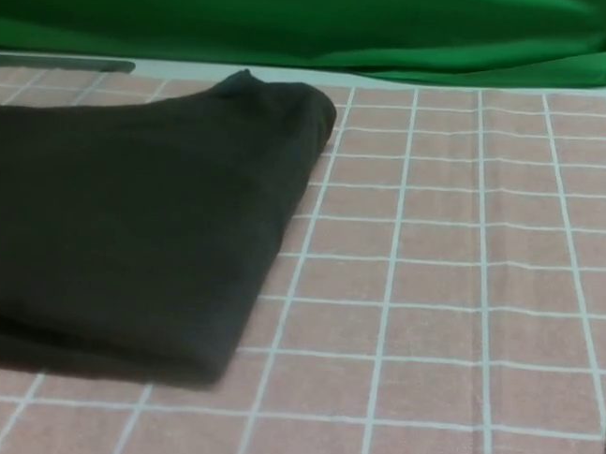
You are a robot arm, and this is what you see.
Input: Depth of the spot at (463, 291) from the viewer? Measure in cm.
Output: Maybe 41 cm.
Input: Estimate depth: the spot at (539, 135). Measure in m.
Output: 0.56 m, roughly.
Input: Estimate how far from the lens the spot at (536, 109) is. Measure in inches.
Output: It's 23 in away.
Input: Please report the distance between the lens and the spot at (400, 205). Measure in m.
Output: That's 0.49 m.
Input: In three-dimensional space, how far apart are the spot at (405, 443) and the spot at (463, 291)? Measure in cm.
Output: It comes to 11 cm.
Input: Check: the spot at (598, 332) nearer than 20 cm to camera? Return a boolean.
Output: false
